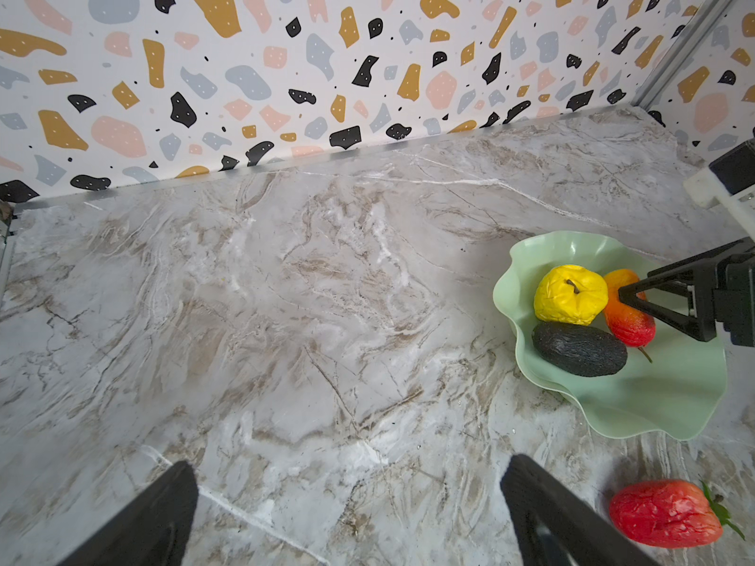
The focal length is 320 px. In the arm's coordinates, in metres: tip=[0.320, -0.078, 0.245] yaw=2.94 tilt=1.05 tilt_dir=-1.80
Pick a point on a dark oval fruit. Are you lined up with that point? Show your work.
Dark oval fruit: at (578, 350)
Spot straight below the gripper: (335, 504)
Offset right in the image ≈ 0.247 m
Offset up in the image ≈ 0.123 m
Image right, in the arm's axes = (cos(yaw), sin(yaw)) = (cos(2.94), sin(2.94)) = (-0.980, 0.200)
Image up, in the arm's axes = (-sin(yaw), cos(yaw)) = (-0.200, -0.980)
Move = offset right * image right + offset up * image up = 0.247 * (-0.980, 0.200) + 0.123 * (-0.200, -0.980) = (-0.267, -0.071) m
New position = tip + move = (0.320, -0.078) + (-0.267, -0.071) = (0.053, -0.149) m
Distance to move = sqrt((-0.267)^2 + (-0.071)^2) = 0.276 m
Lined up (within 0.02 m)? 0.276 >= 0.02, so no
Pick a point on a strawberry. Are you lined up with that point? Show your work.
Strawberry: at (665, 512)
Spot straight below the gripper: (335, 504)
Offset right in the image ≈ 0.278 m
Offset up in the image ≈ -0.010 m
Image right, in the arm's axes = (cos(yaw), sin(yaw)) = (cos(2.94), sin(2.94)) = (-0.980, 0.200)
Image up, in the arm's axes = (-sin(yaw), cos(yaw)) = (-0.200, -0.980)
Move = offset right * image right + offset up * image up = 0.278 * (-0.980, 0.200) + (-0.010) * (-0.200, -0.980) = (-0.270, 0.065) m
New position = tip + move = (0.320, -0.078) + (-0.270, 0.065) = (0.050, -0.013) m
Distance to move = sqrt((-0.270)^2 + 0.065^2) = 0.278 m
Lined up (within 0.02 m)? 0.278 >= 0.02, so no
